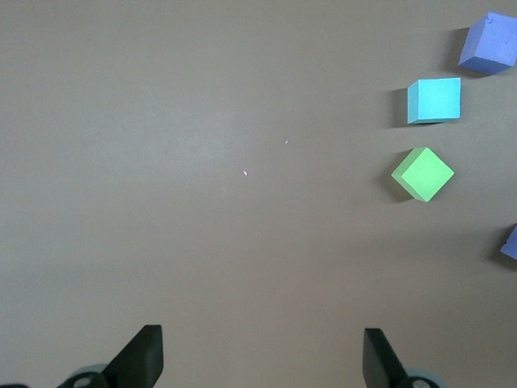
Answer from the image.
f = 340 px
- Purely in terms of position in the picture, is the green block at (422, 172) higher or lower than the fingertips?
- higher
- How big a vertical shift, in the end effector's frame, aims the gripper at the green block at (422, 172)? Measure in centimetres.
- up by 10 cm
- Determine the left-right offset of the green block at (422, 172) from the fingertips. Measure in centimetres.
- right by 22 cm
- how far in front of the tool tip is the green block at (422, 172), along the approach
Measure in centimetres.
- 37 cm
